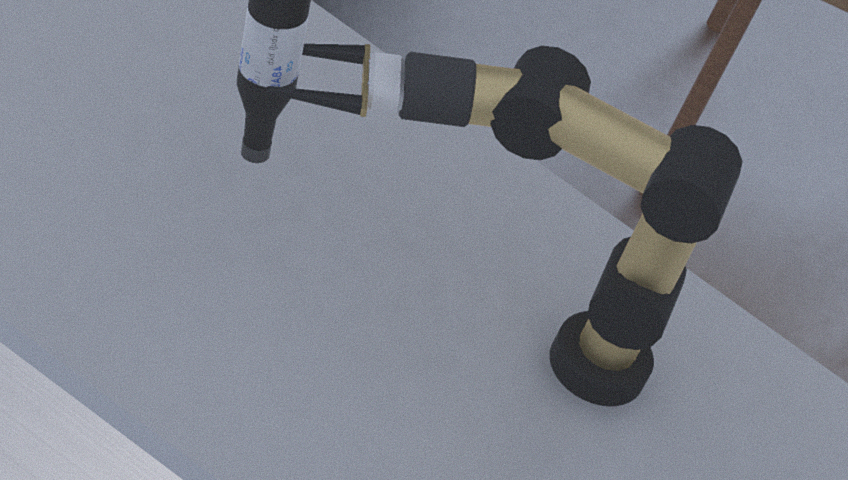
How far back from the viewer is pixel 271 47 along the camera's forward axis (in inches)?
133.73

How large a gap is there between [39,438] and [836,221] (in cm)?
226.6

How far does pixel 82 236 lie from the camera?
11.408 ft

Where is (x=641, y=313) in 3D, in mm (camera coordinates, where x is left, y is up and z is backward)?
(-215, -73, -3445)

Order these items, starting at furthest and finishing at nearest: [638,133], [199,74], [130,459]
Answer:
1. [199,74]
2. [638,133]
3. [130,459]

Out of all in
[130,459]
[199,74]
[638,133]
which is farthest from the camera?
[199,74]

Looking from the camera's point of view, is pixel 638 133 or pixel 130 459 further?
pixel 638 133

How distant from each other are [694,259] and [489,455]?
3.991 ft

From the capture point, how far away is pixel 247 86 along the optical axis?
344.1cm

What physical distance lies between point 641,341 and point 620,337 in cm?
2.2

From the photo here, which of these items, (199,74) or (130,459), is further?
(199,74)

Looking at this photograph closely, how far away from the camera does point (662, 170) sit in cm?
334.2

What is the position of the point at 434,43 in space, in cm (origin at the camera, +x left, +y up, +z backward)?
(-1.4, 26.7, -473.9)

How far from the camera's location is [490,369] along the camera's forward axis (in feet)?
11.576

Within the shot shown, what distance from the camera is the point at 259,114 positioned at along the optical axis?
136.49 inches

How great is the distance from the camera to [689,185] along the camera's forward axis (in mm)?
3318

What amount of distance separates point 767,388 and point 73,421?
1.181 metres

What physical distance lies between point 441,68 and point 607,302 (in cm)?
28.4

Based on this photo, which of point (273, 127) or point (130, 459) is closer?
point (130, 459)

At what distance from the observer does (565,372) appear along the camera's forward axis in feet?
11.580

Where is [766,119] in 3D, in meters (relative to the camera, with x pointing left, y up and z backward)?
(-0.476, 0.168, -4.846)

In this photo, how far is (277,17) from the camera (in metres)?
3.371

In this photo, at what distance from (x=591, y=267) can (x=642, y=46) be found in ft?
4.073
